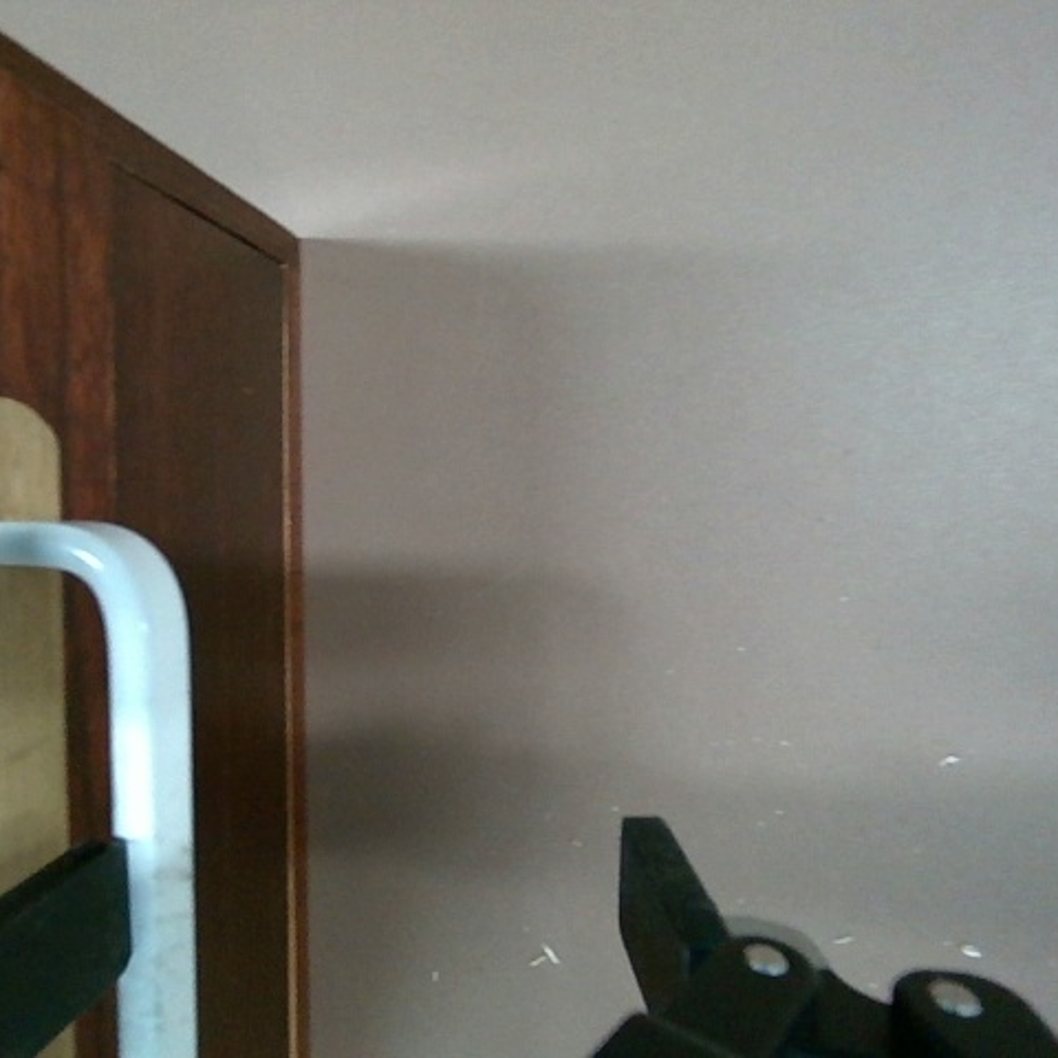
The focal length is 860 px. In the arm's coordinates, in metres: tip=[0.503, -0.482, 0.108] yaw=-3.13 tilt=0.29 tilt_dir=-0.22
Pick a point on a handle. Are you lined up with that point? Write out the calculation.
Handle: pixel (124, 571)
Spot straight below the gripper: (493, 721)
Offset right in the picture ≈ -0.027 m
Offset up in the picture ≈ 0.058 m
Picture right, in the arm's axes = (cos(yaw), sin(yaw)) = (cos(-3.13), sin(-3.13)) = (-1.000, -0.012)
Picture up, in the arm's axes = (-sin(yaw), cos(yaw)) = (0.012, -1.000)
Move = offset right × picture right + offset up × picture up = -0.027 × (-1.000, -0.012) + 0.058 × (0.012, -1.000) = (0.028, -0.058) m
New position = tip + move = (0.503, -0.482) + (0.028, -0.058) = (0.531, -0.540) m
Length of the move = √(0.028² + (-0.058)²) = 0.064 m
Lined up (within 0.02 m)? 0.064 ≥ 0.02, so no
